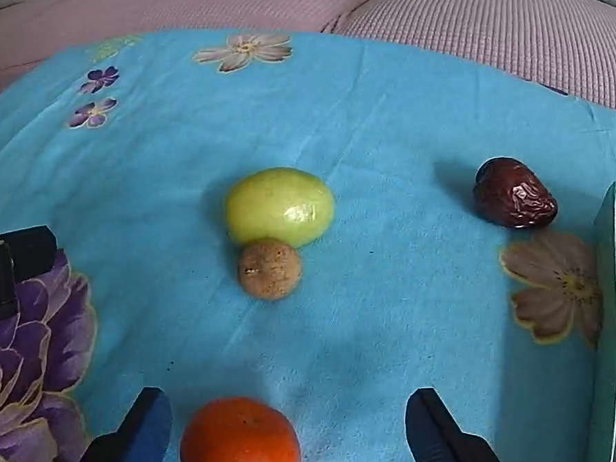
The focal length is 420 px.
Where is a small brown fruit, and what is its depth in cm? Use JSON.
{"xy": [270, 268], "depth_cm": 16.8}
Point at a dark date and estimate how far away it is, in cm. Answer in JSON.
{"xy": [513, 203], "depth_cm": 17.5}
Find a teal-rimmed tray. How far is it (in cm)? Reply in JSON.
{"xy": [606, 295], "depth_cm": 13.9}
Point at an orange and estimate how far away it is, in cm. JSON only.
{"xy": [241, 454], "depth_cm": 11.5}
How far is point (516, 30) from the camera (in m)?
0.336
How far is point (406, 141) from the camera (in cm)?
23.3
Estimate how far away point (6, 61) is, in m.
0.596
